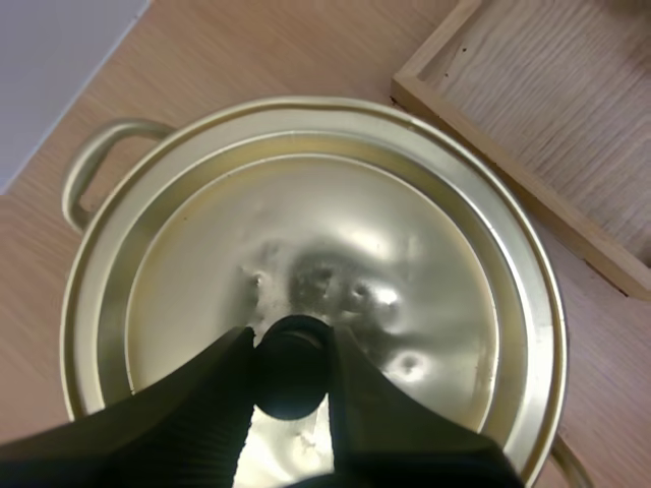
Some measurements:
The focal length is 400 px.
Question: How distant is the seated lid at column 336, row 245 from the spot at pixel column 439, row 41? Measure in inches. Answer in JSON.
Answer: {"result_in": 4.7}

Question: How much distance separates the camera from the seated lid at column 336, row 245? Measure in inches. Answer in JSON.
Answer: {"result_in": 5.7}

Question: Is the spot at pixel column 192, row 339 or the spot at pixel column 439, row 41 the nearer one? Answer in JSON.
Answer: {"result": "spot at pixel column 192, row 339"}

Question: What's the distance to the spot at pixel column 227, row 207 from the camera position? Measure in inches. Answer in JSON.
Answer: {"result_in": 5.8}

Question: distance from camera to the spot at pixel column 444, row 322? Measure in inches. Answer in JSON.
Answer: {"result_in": 5.5}

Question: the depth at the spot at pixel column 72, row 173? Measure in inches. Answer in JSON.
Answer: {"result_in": 5.4}

